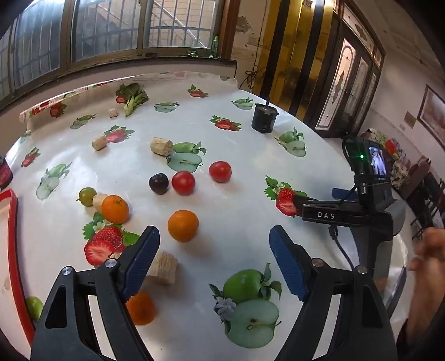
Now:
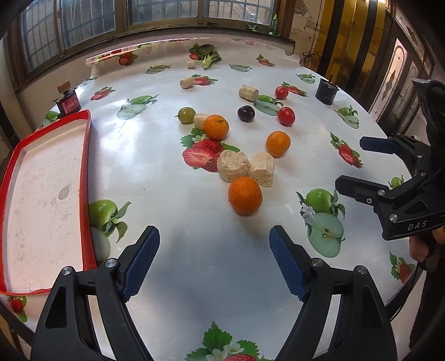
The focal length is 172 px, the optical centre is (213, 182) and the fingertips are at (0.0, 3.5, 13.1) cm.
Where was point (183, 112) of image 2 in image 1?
[83, 194]
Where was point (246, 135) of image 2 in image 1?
[154, 212]
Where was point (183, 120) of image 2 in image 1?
[85, 203]
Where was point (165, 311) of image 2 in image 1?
out of view
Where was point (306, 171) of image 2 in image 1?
[225, 250]
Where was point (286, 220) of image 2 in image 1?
[195, 322]
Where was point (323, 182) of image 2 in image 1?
[250, 258]
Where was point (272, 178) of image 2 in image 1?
[170, 278]
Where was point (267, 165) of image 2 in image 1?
[159, 269]
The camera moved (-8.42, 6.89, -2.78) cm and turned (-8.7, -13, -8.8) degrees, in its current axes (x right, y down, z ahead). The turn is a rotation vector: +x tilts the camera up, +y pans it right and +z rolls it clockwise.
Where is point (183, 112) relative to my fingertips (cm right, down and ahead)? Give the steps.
Match in image 1: (83, 194)
Lens distortion: too large to triangulate
Depth ≈ 24.1 cm
Right of the camera ≈ -4.5 cm
Down from the camera ≈ -10.6 cm
From the fingertips = (right, down, depth) − fingertips = (-4.5, -10.6, 24.1) − (0.0, 3.5, 13.1) = (-4.5, -14.1, 11.0) cm
If I closed now, would that point be between the fingertips? no
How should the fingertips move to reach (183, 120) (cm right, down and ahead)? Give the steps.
Match in image 1: (85, 203)
Lens distortion: too large to triangulate
Depth ≈ 24.7 cm
Right of the camera ≈ -4.6 cm
Down from the camera ≈ -9.4 cm
From the fingertips = (right, down, depth) − fingertips = (-4.6, -9.4, 24.7) − (0.0, 3.5, 13.1) = (-4.6, -12.9, 11.6) cm
If I closed now, would that point be between the fingertips? no
